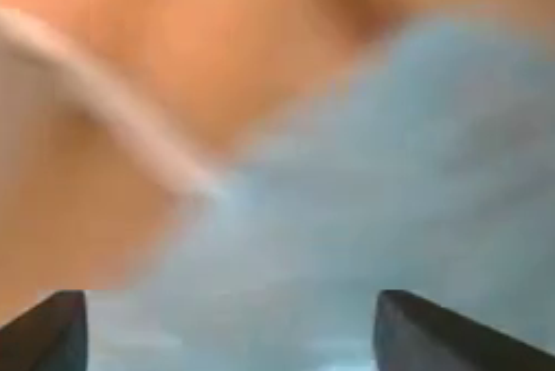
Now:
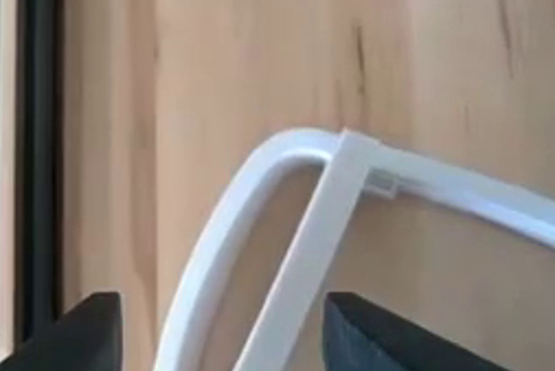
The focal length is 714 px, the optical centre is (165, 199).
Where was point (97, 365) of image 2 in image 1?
on the gripper
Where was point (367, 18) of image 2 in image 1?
out of view
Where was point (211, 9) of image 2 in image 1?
out of view
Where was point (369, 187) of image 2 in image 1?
[62, 97]
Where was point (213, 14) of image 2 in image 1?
out of view
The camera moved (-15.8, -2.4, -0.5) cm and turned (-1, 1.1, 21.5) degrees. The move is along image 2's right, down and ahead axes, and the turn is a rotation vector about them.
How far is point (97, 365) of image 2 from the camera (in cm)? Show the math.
Match in image 1: it moves with the camera, so can't triangulate
Depth ~ 7.8 cm
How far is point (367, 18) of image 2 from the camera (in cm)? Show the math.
Match in image 1: out of view, so can't triangulate
Depth ~ 35.0 cm
